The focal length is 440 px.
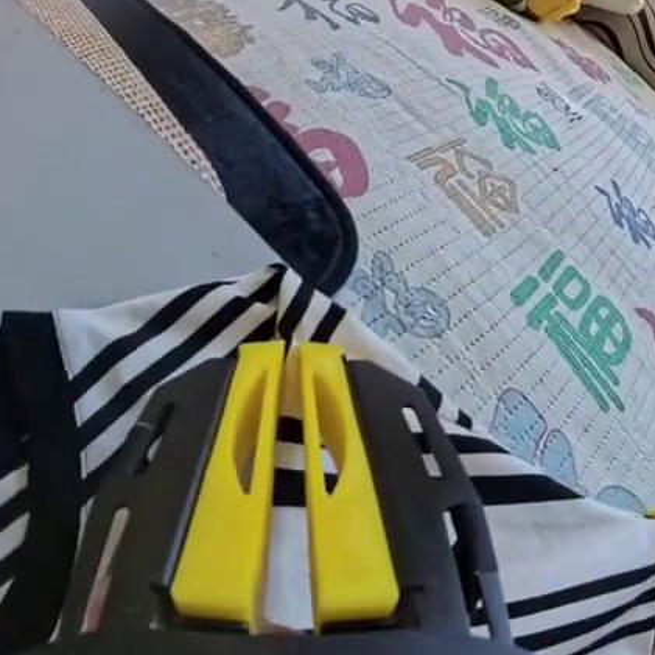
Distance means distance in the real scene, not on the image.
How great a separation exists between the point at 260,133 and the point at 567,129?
0.403 m

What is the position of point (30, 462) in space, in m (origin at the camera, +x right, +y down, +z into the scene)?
(-0.125, 0.058, 0.154)

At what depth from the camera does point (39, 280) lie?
200 millimetres

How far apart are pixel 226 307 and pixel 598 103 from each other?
28.23 inches

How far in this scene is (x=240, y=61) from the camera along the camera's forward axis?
35.8 centimetres

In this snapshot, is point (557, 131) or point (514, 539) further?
point (557, 131)

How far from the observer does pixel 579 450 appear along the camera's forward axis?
25.5cm

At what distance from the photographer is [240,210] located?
264 mm

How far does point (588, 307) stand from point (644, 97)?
867 mm

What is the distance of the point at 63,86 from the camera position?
278 mm

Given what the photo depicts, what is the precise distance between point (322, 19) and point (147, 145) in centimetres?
32.0

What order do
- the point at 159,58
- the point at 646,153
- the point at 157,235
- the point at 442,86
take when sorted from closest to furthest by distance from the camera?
the point at 157,235 < the point at 159,58 < the point at 442,86 < the point at 646,153

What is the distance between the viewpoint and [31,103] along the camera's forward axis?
0.856 ft

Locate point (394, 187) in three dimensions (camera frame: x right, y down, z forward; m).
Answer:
(0.051, -0.106, 0.321)

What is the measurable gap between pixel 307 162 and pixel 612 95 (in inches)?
28.57

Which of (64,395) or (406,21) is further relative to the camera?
(406,21)

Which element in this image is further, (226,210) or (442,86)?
(442,86)

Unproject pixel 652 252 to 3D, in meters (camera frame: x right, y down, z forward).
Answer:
(0.359, -0.082, 0.405)

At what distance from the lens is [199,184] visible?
0.264m

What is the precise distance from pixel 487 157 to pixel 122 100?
31.9 centimetres

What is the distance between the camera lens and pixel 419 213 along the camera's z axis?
313mm

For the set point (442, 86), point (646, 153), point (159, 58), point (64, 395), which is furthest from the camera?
point (646, 153)

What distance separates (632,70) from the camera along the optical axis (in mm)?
895
